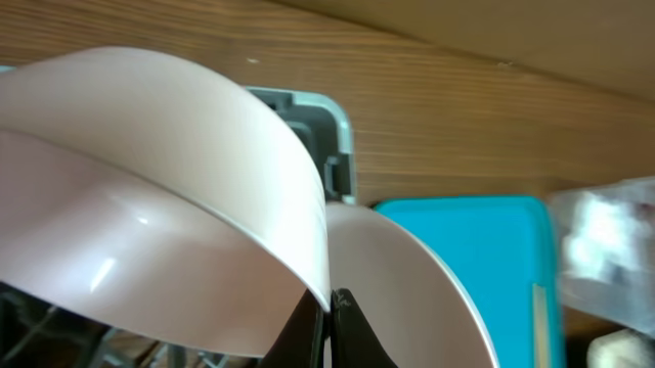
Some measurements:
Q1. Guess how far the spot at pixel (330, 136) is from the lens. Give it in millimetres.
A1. Approx. 237 mm

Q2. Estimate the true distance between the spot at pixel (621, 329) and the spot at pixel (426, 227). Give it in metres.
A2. Approx. 0.426 m

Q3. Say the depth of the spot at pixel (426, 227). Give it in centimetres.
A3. Approx. 37.7 cm

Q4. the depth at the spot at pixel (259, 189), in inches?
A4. Approx. 2.9 in

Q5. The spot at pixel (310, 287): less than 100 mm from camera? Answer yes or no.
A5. Yes

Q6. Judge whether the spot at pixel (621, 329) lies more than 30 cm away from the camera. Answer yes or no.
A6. Yes

